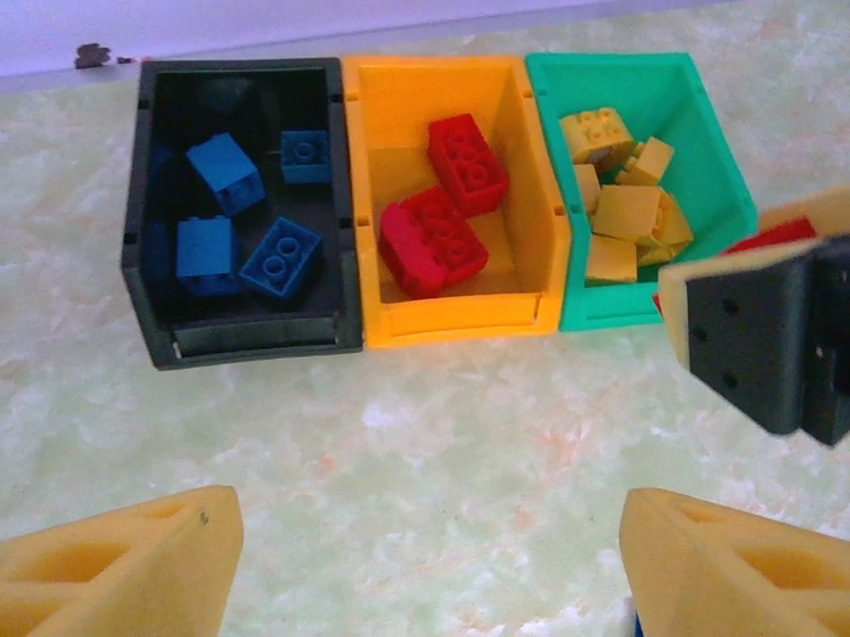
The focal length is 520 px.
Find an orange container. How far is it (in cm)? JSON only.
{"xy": [396, 96], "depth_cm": 35.0}
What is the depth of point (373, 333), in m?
0.306
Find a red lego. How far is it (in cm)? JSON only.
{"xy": [468, 169], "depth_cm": 34.8}
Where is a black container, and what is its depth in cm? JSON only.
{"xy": [253, 100], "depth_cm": 33.9}
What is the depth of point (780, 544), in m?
0.069
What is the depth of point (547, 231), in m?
0.305
